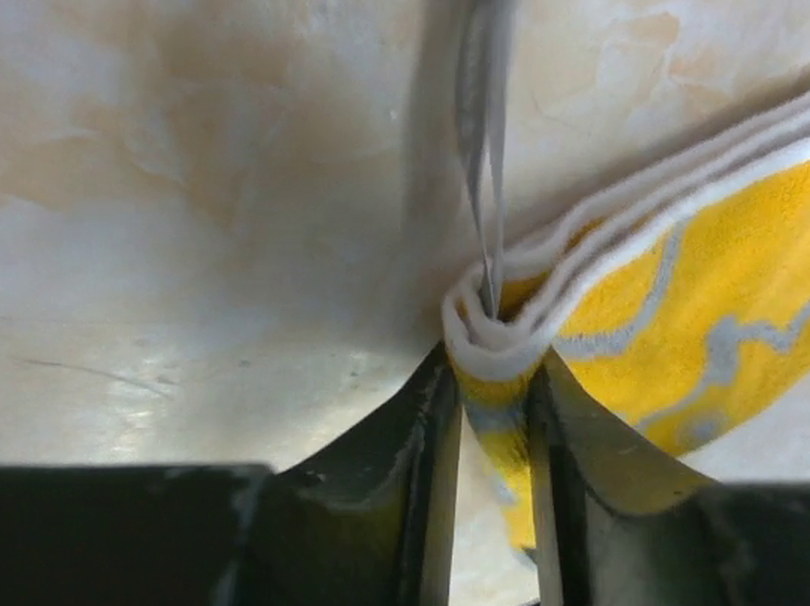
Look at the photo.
Input: Is the fingertip distance to the yellow towel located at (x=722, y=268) shorter than 1 inch?
1: No
2: Yes
Output: 1: No
